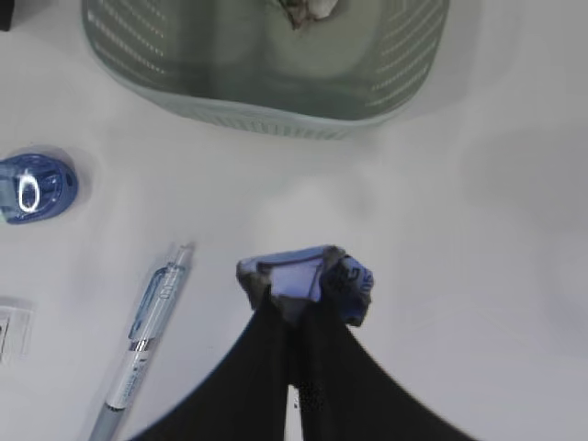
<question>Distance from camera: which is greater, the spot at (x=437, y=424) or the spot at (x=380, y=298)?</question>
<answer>the spot at (x=380, y=298)</answer>
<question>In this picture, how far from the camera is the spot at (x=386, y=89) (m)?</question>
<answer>about 0.248 metres</answer>
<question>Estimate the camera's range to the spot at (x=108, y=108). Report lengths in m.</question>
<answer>about 0.274 metres</answer>
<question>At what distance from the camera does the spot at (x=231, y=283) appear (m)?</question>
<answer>about 0.270 metres</answer>
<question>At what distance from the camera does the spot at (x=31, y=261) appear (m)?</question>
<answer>about 0.267 metres</answer>
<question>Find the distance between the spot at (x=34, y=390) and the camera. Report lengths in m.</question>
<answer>about 0.262 metres</answer>
